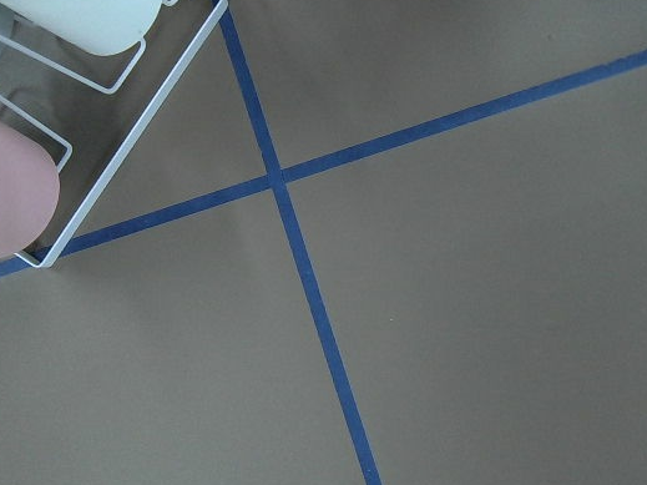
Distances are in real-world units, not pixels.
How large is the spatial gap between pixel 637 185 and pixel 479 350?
0.15m

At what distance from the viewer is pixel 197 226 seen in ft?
1.29

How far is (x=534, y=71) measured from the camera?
0.40m

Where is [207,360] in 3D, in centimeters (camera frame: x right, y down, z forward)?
(-7.9, 8.1, 39.1)

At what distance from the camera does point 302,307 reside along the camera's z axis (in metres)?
0.39

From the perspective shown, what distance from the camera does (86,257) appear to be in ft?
1.29

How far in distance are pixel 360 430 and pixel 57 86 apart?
0.31 m

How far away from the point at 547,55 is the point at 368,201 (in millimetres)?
155

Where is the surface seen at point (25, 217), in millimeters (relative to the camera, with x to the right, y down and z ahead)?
(-167, -14, 319)

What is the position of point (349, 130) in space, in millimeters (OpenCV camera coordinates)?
(18, -76, 395)

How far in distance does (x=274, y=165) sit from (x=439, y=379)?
0.18 meters

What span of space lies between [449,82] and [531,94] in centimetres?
5.5

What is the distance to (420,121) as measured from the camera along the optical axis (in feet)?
1.29

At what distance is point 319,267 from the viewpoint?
0.39 metres

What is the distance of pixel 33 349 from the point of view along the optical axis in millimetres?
393

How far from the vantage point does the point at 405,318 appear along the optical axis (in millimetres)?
391

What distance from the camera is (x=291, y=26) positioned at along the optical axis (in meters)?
0.40

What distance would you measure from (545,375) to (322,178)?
0.647 ft
